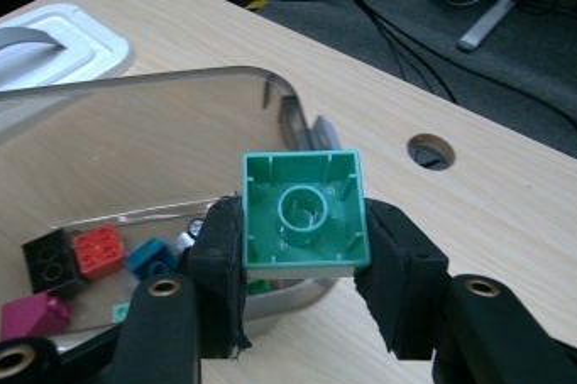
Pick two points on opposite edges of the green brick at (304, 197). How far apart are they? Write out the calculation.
Actual size ≈ 3.3 cm
Endpoints: (303, 153), (307, 276)
Size in the image = √((307 - 303)² + (276 - 153)²) = 123 px
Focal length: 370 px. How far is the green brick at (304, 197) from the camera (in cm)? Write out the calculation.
Depth = focal length × actual size / size in the image = 370 × 3.3 / 123 = 9.9 cm
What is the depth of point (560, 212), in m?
0.34
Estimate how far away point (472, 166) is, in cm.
37.2
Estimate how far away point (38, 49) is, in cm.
43.3
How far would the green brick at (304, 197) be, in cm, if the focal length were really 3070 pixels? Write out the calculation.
Depth = focal length × actual size / size in the image = 3070 × 3.3 / 123 = 82.4 cm
